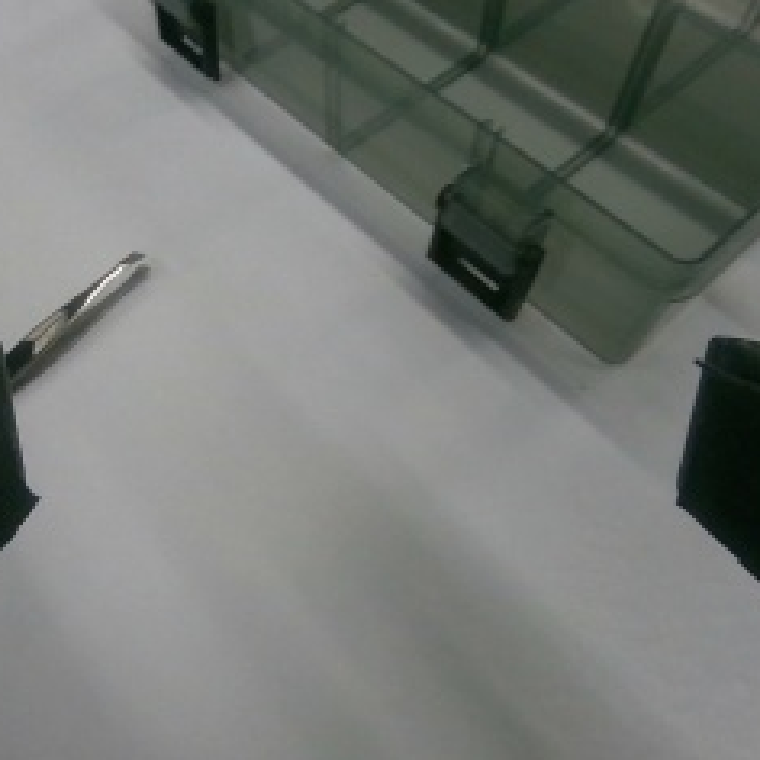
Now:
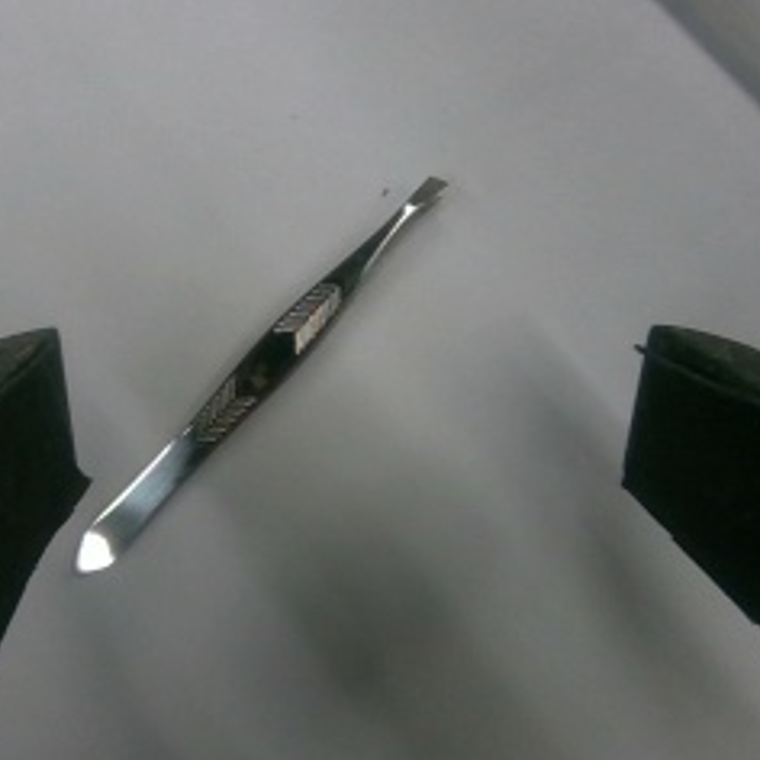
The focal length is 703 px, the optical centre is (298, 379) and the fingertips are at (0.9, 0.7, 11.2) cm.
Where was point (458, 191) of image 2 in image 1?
[160, 265]
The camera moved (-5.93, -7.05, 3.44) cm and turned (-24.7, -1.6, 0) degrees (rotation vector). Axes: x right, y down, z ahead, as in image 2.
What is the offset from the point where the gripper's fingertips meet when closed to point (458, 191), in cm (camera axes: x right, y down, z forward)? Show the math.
Same point in image 1: (160, 265)
Lens distortion: small
With the camera's turn undone = (160, 265) rotated by (24.7, 1.6, 0) degrees = (157, -92)
Shift in x = 157 - 458 = -301 px
Pixels from centre = 157 - 298 = -141 px
Depth = (focal length * move right - pixels from centre * move ahead) / shift = (703 * (-5.93) - (-141) * 3.44) / (-301) = (-4168.79 - (-485.04)) / (-301) = -3683.75 / (-301) = 12.2 cm
Right of the camera = (x - centre x) * depth / focal length = (458 - 298) * 12.2 / 703 = 2.8 cm
Down from the camera = (y - centre y) * depth / focal length = (191 - 379) * 12.2 / 703 = -3.3 cm
From the fingertips = (right, down, depth) - fingertips = (2.8, -3.3, 12.2) - (0.9, 0.7, 11.2) = (1.9, -4.0, 1.0) cm
Between the fingers? no
